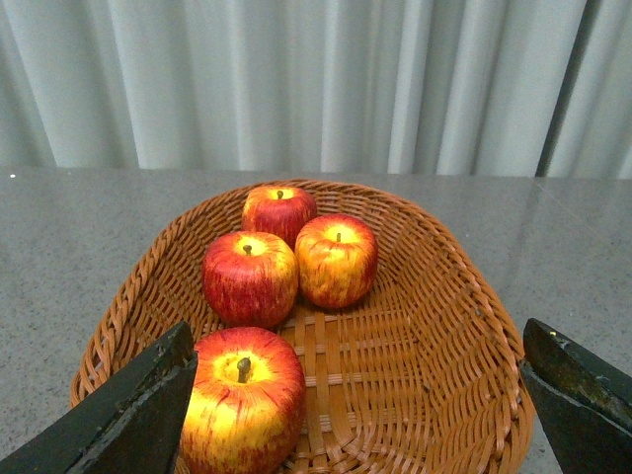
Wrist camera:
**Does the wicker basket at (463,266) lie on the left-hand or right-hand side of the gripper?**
right

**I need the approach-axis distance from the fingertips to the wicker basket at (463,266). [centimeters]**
about 15.6 cm

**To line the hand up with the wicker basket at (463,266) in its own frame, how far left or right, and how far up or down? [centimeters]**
right by 9.6 cm, then down by 8.4 cm

